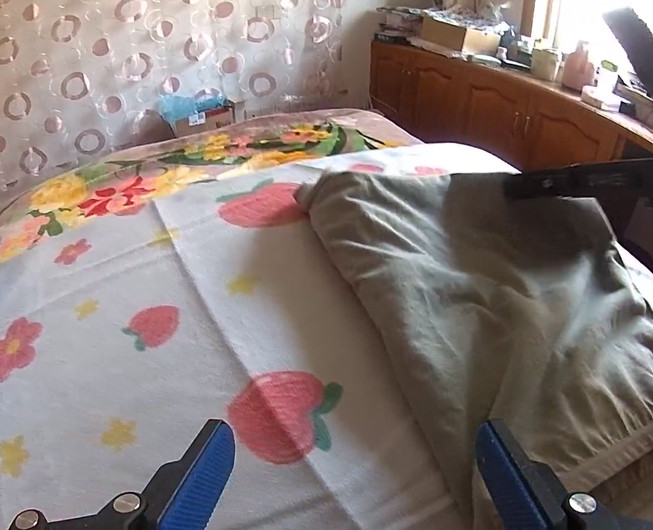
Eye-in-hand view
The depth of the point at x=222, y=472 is 9.6 cm.
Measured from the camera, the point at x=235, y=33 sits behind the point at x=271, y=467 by 150.6 cm.
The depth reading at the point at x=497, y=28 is 145.6 cm.
